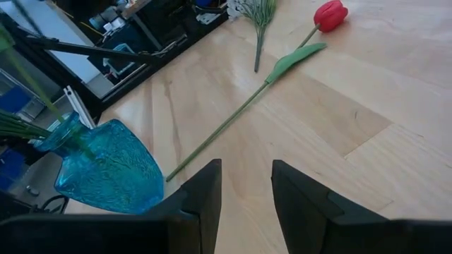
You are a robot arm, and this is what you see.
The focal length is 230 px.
To slide the red tulip bud near (330,15) away from the blue vase near (110,177), which way do I push it, right or left, from the camera's view?
right
For someone opposite the camera, to bring the blue vase near (110,177) closer to the red tulip bud near (330,15), should I say move it to your right or left?
left
Rejecting the object shown lower in the frame, which of the red tulip bud near (330,15) or the blue vase near (110,177) would be chosen?
the red tulip bud
